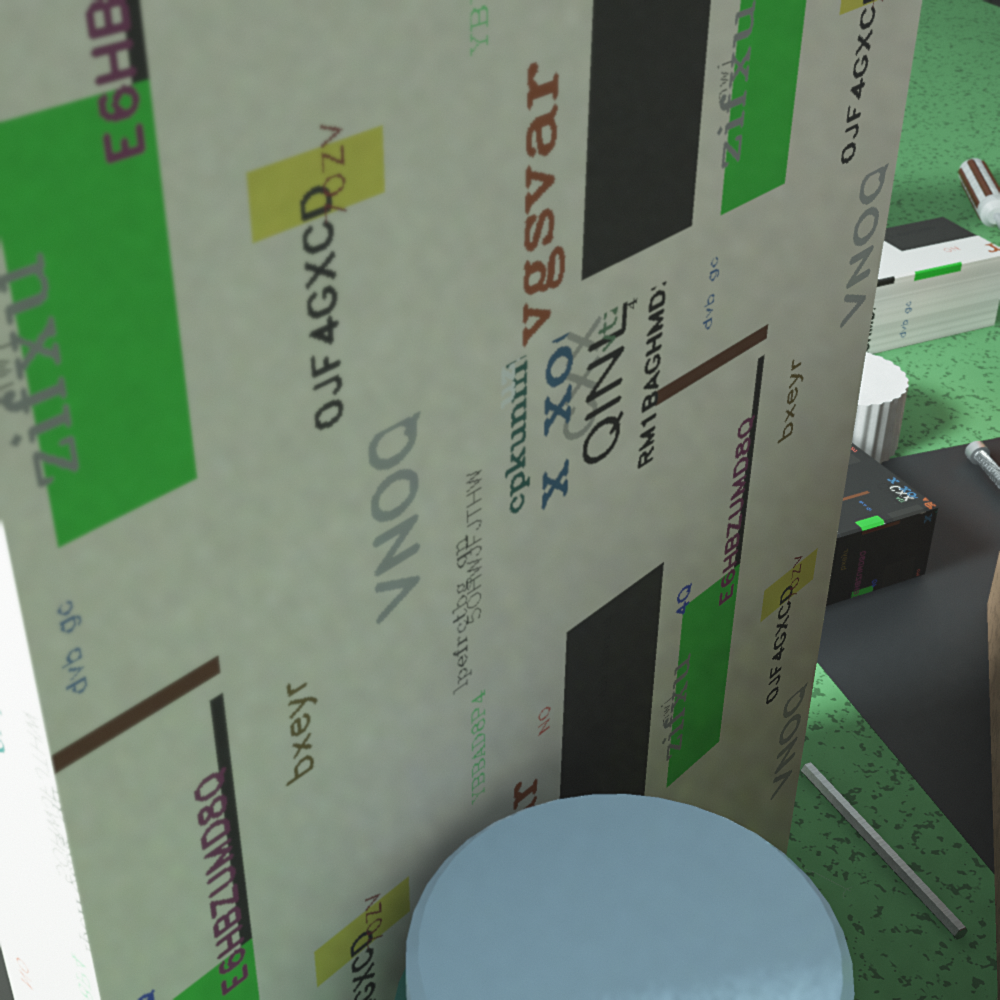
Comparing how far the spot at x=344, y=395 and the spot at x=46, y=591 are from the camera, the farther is the spot at x=344, y=395.
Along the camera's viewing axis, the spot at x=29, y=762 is 18.5 cm out.
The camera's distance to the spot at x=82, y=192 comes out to 15.4 cm.
